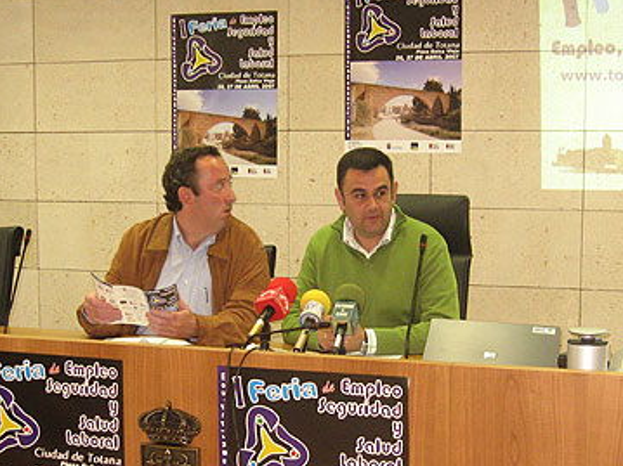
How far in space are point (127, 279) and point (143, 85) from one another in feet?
6.18

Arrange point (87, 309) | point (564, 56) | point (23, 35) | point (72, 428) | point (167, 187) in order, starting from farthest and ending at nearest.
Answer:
point (23, 35) → point (564, 56) → point (167, 187) → point (87, 309) → point (72, 428)

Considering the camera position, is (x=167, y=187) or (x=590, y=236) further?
(x=590, y=236)

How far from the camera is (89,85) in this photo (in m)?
4.48

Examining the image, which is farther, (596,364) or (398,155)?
(398,155)

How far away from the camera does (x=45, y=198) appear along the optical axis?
4.60 metres

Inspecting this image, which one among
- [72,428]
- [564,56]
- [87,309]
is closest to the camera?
[72,428]

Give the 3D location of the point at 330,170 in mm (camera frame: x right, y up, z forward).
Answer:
(91, 289, 4098)

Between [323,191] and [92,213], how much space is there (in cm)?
122

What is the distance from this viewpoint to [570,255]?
3.78 metres

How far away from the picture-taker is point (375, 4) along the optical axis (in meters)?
3.99

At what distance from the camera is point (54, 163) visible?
4.58m

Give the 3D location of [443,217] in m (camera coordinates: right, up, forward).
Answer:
(0.45, 0.05, 2.99)

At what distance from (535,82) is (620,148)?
0.46m

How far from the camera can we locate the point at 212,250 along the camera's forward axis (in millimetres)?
2716

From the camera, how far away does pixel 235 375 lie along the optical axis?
1.60 meters

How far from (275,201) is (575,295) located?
1.46 meters

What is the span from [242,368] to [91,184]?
10.2 ft

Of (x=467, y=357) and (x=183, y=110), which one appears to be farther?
(x=183, y=110)

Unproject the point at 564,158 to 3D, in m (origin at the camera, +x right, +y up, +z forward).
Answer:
(1.10, 0.33, 3.76)

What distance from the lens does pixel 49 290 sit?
4.63 metres

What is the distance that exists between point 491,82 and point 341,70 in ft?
2.28

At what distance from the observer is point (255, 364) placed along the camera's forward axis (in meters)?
1.59
